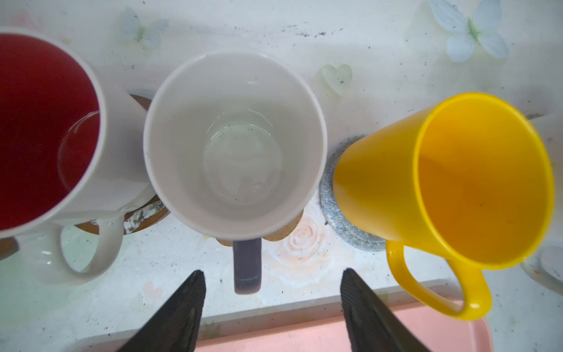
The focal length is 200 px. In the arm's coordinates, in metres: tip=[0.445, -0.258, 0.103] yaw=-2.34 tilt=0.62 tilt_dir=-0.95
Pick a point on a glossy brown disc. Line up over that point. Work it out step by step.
Glossy brown disc: pixel (143, 218)
Where the gripper would land: (260, 244)
Error right in the image ≈ -0.095 m
Error up in the image ≈ 0.023 m
Image right, in the arm's axes = (cos(yaw), sin(yaw)) = (cos(-2.34), sin(-2.34)) = (-0.696, -0.718)
Image up, in the arm's axes = (-sin(yaw), cos(yaw)) = (0.718, -0.696)
Move = error right * image right + error up * image up = -0.095 * (-0.696, -0.718) + 0.023 * (0.718, -0.696) = (0.083, 0.052) m
Goal = tip + move = (0.445, -0.258) + (0.083, 0.052) = (0.528, -0.206) m
Length of the move = sqrt(0.083^2 + 0.052^2) = 0.098 m
Lined up to begin with (within 0.02 m)? 0.098 >= 0.02, so no
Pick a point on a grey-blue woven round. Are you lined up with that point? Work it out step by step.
Grey-blue woven round: pixel (332, 195)
Where the gripper would land: (260, 244)
Error right in the image ≈ 0.068 m
Error up in the image ≈ 0.041 m
Image right, in the arm's axes = (cos(yaw), sin(yaw)) = (cos(-2.34), sin(-2.34)) = (-0.696, -0.718)
Image up, in the arm's axes = (-sin(yaw), cos(yaw)) = (0.718, -0.696)
Move = error right * image right + error up * image up = 0.068 * (-0.696, -0.718) + 0.041 * (0.718, -0.696) = (-0.018, -0.077) m
Goal = tip + move = (0.445, -0.258) + (-0.018, -0.077) = (0.427, -0.335) m
Length of the move = sqrt((-0.018)^2 + (-0.077)^2) = 0.079 m
Lined up (within 0.02 m)? 0.079 >= 0.02, so no
